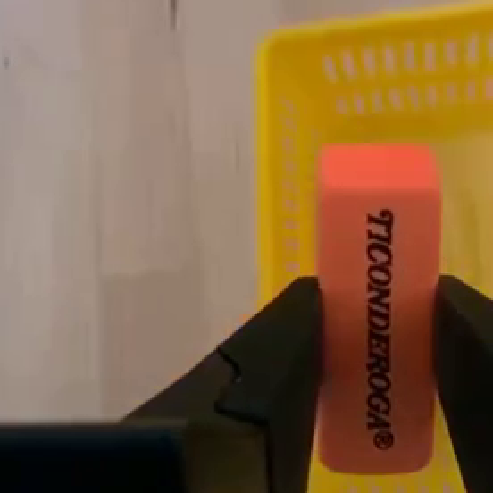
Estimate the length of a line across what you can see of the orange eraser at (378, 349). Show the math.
Actual size ≈ 5.6 cm
Edges: (378, 145), (378, 472)
Size in pixels = 472 − 145 = 327 px
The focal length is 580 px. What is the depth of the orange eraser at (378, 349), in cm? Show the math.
Distance from the camera = focal length × actual size ÷ size in pixels = 580 × 5.6 ÷ 327 = 9.9 cm
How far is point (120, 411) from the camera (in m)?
0.23
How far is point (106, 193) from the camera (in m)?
0.25
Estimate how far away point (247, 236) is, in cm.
23.7
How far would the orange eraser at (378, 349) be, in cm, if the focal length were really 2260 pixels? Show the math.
Distance from the camera = focal length × actual size ÷ size in pixels = 2260 × 5.6 ÷ 327 = 38.7 cm
